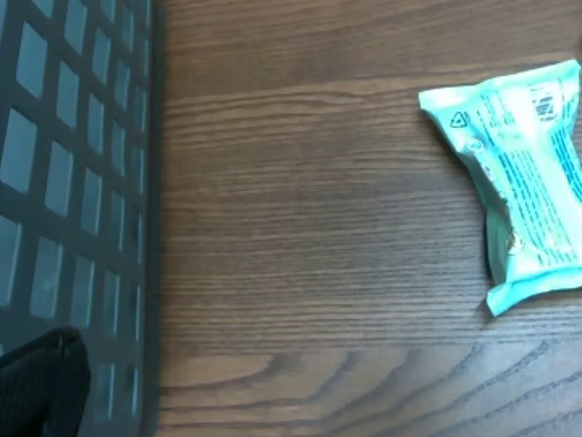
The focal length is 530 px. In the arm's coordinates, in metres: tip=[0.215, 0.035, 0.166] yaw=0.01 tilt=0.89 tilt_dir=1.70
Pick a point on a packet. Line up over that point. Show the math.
Packet: pixel (568, 241)
Going straight down, the gripper lands at: (402, 389)
Offset right in the picture ≈ 0.079 m
Offset up in the picture ≈ 0.060 m
Picture right, in the arm's axes = (cos(yaw), sin(yaw)) = (cos(0.01), sin(0.01)) = (1.000, 0.010)
Picture up, in the arm's axes = (-sin(yaw), cos(yaw)) = (-0.010, 1.000)
Move = offset right * picture right + offset up * picture up = 0.079 * (1.000, 0.010) + 0.060 * (-0.010, 1.000) = (0.078, 0.061) m
New position = tip + move = (0.215, 0.035) + (0.078, 0.061) = (0.293, 0.096) m
Length of the move = sqrt(0.078^2 + 0.061^2) = 0.099 m
Already lined up (within 0.02 m)? 0.099 >= 0.02, so no
